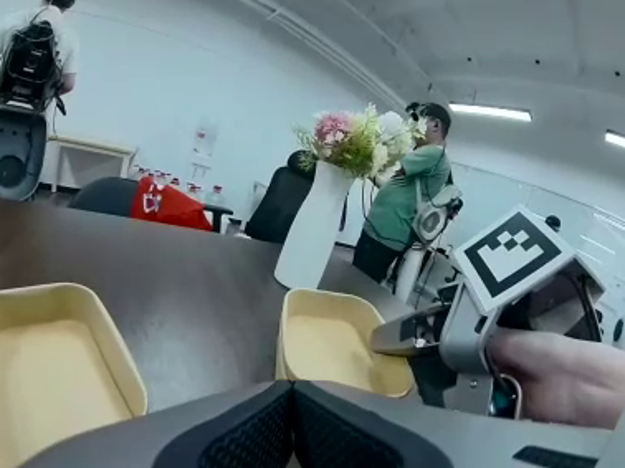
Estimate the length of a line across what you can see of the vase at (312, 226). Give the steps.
Actual span ≈ 7.7 cm
Edges: (295, 220), (336, 235)
Span in pixels = √((336 - 295)² + (235 - 220)²) = 44 px
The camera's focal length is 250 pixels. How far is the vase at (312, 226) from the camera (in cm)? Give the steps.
Depth = focal length × actual span / span in pixels = 250 × 7.7 / 44 = 43.8 cm
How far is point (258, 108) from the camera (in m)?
2.90
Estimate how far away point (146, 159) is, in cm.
254.7
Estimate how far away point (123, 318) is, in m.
0.24
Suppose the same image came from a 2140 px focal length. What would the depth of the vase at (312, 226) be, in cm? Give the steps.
Depth = focal length × actual span / span in pixels = 2140 × 7.7 / 44 = 374.5 cm
